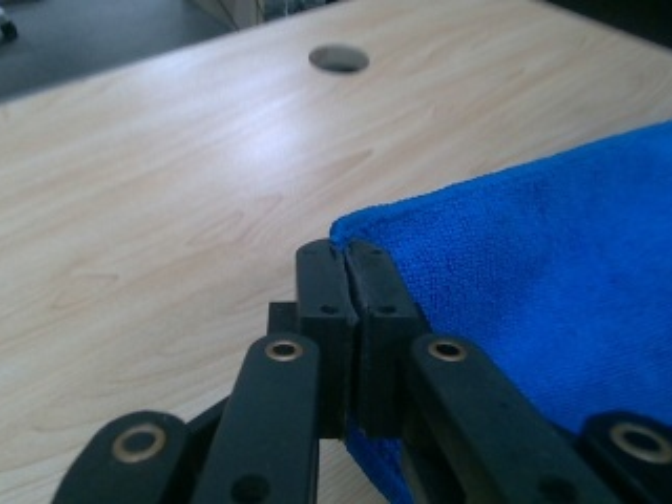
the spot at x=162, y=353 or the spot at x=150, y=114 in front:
spot at x=162, y=353
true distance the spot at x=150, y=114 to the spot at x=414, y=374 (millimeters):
291
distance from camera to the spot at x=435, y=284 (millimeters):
131
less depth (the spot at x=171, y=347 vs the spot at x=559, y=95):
spot at x=171, y=347
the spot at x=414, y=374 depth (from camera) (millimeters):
71
